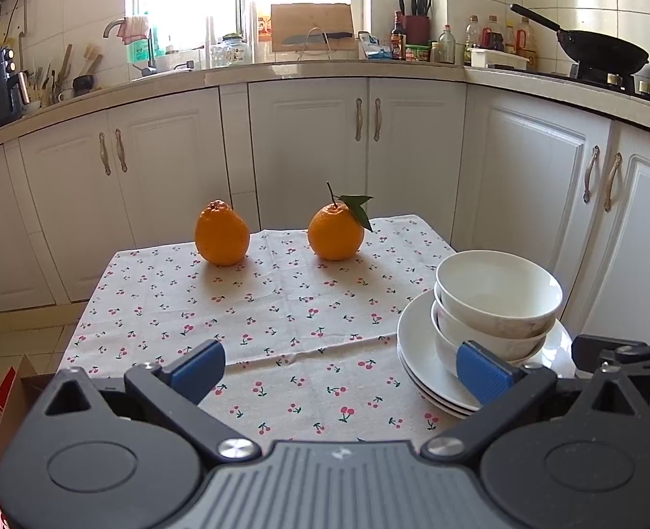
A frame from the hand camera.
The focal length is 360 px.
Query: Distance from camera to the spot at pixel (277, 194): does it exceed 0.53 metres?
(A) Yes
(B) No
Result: A
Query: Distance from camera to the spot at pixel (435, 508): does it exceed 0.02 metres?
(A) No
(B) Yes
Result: B
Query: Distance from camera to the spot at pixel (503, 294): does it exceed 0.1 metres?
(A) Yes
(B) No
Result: A
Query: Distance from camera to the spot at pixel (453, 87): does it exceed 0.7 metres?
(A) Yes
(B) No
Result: A
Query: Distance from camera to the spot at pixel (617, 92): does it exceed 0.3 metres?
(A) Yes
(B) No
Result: A
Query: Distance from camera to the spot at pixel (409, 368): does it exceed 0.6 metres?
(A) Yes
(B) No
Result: B
